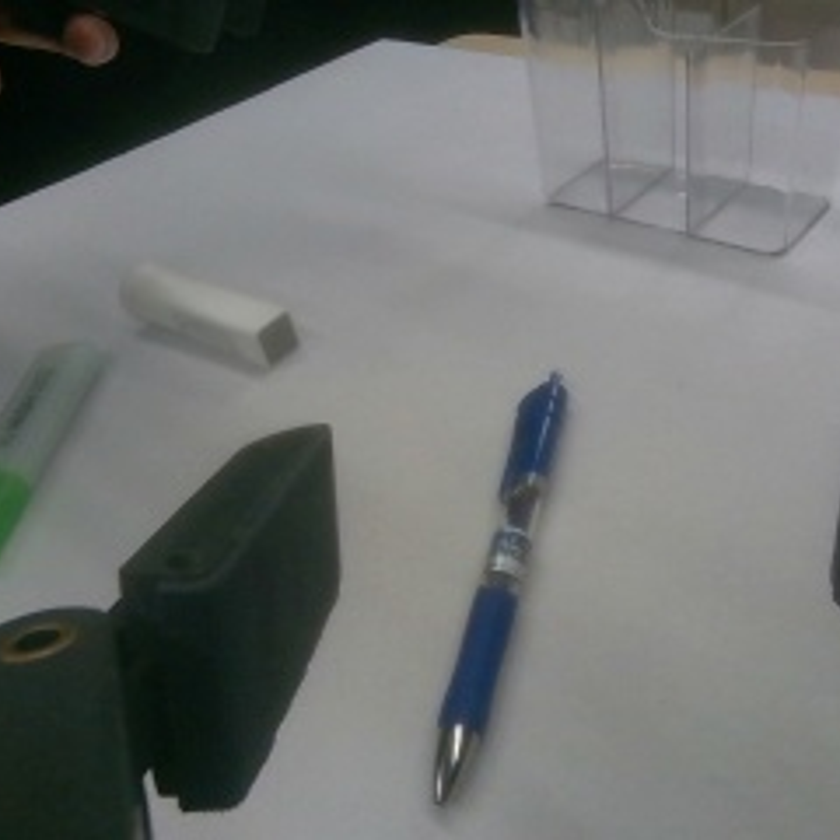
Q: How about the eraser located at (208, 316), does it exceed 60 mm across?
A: nope
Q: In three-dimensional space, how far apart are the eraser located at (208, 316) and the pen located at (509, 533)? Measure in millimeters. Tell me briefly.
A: Looks like 172 mm.
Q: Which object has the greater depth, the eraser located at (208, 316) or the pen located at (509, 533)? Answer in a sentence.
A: That's the eraser.
